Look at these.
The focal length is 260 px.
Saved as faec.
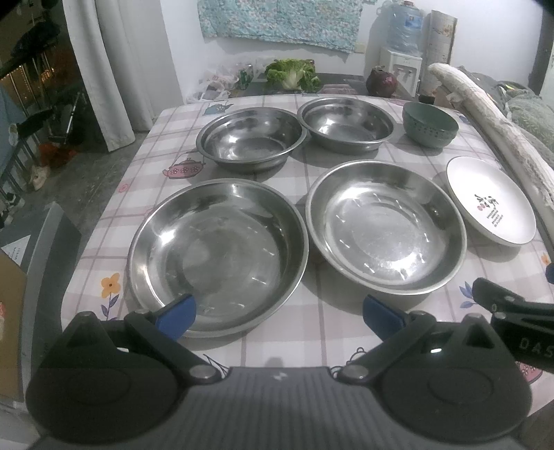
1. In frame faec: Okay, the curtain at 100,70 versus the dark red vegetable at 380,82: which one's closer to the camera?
dark red vegetable
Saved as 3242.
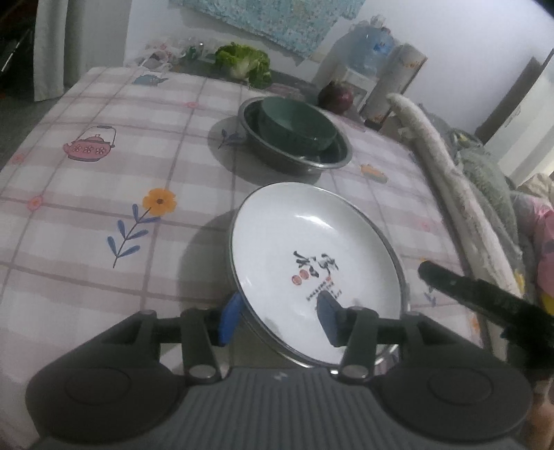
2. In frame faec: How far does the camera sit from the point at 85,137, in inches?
60.7
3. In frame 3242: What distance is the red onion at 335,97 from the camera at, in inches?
24.6
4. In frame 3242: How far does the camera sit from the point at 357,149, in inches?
19.0
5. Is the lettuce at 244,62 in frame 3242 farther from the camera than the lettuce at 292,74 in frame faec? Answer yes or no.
No.
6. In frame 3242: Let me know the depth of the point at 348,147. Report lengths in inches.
14.2
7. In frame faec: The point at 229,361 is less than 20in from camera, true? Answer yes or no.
Yes.
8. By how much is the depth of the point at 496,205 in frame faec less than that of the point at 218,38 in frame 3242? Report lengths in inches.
48.1
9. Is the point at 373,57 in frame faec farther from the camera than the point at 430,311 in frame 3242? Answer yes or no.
Yes.
